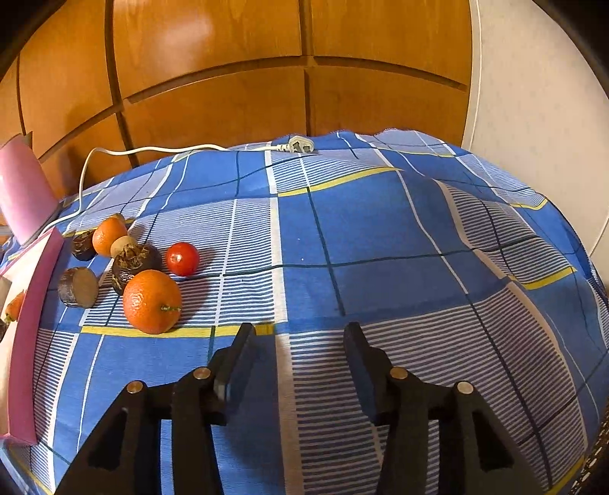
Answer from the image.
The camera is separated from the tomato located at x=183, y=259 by 152 millimetres.
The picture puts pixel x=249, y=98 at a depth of 346 millimetres.
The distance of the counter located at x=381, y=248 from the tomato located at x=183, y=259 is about 149 millimetres.
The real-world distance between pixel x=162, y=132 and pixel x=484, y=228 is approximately 543 millimetres.
